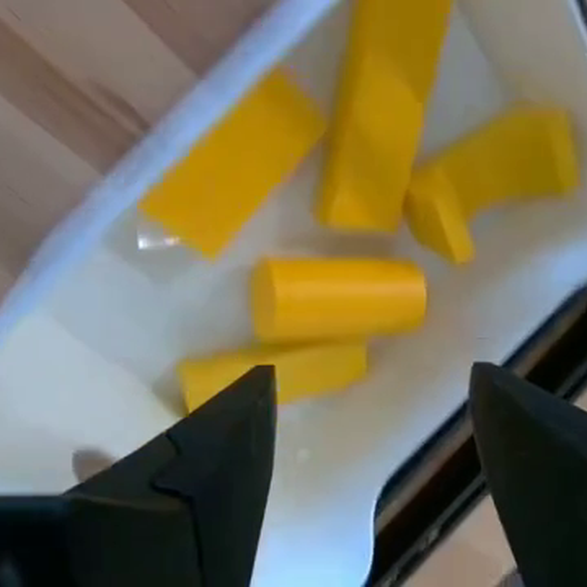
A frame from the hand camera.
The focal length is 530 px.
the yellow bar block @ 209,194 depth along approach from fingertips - 8 centimetres
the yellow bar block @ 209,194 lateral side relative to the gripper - Left
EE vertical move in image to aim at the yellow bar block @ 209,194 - Up
